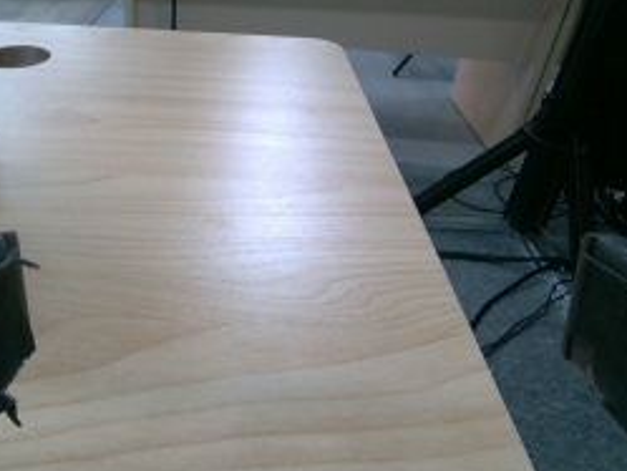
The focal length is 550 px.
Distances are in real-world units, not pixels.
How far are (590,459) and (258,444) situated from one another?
1017mm

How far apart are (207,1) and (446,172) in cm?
86.4

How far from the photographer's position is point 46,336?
0.17m

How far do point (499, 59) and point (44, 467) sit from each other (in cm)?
167.9

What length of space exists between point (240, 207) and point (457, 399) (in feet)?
0.41

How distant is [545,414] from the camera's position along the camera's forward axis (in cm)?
105.9

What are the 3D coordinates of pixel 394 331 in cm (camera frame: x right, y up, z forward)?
(2.8, -3.4, 20.2)

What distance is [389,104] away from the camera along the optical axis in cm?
210.8

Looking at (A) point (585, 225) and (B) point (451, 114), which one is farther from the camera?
(B) point (451, 114)

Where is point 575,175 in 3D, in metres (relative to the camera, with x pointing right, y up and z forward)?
(0.574, 0.135, 1.277)

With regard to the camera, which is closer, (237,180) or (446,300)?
(446,300)

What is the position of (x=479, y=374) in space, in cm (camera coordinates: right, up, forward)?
(5.5, -4.6, 19.2)

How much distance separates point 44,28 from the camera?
42.9 cm

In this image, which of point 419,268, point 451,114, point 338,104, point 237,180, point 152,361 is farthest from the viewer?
point 451,114

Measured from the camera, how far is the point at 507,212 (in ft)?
4.83

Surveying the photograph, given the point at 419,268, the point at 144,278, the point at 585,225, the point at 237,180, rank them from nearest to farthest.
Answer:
the point at 144,278 < the point at 419,268 < the point at 237,180 < the point at 585,225

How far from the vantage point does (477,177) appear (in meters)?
1.40

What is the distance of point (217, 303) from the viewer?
0.654 ft

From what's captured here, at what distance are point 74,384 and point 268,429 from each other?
6.1cm

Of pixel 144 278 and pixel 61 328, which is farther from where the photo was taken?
pixel 144 278

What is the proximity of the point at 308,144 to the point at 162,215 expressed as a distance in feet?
0.35

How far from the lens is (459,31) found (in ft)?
5.07

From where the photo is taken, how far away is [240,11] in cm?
146.4
